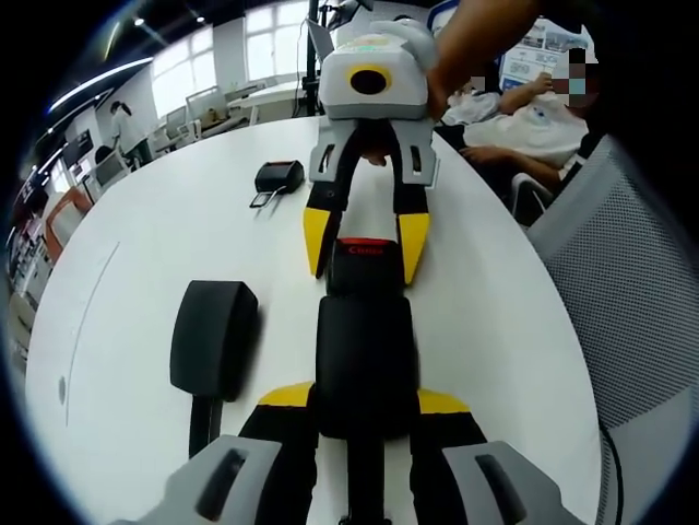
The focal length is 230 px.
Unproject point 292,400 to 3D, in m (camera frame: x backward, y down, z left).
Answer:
(-0.088, 0.050, 0.029)

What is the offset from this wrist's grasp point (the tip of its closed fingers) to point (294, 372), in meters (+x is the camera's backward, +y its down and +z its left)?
(-0.011, -0.006, 0.042)

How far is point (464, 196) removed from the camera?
0.255 metres

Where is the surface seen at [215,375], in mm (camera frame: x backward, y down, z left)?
(-102, 50, 78)

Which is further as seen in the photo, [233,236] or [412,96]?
[233,236]

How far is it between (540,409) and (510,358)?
0.156ft

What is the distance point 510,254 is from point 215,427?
11.04 inches

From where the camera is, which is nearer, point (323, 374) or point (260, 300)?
point (323, 374)

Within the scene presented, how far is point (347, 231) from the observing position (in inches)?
7.97

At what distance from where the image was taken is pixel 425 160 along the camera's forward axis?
15.1 cm

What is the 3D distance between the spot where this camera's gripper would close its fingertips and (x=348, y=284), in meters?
0.065

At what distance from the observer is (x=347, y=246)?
15.4 centimetres

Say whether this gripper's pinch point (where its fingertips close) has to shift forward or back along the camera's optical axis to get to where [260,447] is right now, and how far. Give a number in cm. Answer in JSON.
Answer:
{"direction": "back", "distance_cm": 6.0}

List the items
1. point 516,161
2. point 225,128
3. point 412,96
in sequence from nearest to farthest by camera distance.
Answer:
point 412,96 → point 516,161 → point 225,128

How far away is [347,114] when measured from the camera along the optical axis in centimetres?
14.8

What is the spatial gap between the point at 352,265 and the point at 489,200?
22.7 centimetres

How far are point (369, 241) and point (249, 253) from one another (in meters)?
0.106

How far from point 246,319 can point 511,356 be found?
182 mm

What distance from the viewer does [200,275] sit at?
0.546 ft

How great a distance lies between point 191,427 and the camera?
0.297 feet

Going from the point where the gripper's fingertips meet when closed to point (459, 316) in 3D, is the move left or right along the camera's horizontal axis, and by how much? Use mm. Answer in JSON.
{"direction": "right", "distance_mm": 67}

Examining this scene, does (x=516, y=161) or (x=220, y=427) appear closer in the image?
(x=220, y=427)

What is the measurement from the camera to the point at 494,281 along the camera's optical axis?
0.174 metres

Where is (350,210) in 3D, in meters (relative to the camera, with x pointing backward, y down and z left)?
(-0.221, -0.072, 0.009)

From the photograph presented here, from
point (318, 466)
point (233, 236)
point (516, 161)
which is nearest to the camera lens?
point (318, 466)

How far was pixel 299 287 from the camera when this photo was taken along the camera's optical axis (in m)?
0.164

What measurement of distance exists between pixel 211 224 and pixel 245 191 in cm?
6.5
